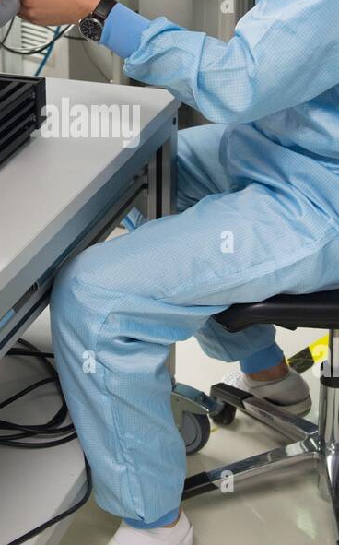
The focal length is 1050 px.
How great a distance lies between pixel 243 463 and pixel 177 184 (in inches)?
21.3

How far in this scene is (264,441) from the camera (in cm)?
220

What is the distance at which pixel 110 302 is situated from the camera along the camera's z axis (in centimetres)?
155

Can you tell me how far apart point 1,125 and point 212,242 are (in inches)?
14.2

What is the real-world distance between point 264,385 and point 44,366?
0.56 m

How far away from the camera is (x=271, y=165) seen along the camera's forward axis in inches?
67.4

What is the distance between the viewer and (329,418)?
2.00 meters

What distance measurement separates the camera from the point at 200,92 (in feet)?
4.95

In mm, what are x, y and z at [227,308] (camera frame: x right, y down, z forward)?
(89, 54, 1642)

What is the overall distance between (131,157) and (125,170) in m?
0.03

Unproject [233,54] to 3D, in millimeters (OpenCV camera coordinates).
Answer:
(92, -311, 1492)

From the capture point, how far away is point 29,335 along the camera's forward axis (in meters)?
1.99

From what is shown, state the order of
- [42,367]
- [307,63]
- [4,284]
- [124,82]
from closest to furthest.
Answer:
[4,284], [307,63], [42,367], [124,82]

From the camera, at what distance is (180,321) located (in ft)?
5.28

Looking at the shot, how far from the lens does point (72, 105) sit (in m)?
1.79

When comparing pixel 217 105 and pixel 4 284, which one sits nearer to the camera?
pixel 4 284

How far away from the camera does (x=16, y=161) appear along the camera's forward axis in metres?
1.55

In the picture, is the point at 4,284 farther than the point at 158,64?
No

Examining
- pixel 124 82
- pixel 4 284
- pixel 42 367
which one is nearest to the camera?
pixel 4 284

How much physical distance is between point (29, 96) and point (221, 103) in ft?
1.00

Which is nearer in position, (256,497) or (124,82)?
(256,497)

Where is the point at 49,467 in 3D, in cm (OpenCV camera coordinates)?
(-18, 30, 163)

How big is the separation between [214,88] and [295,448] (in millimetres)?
815
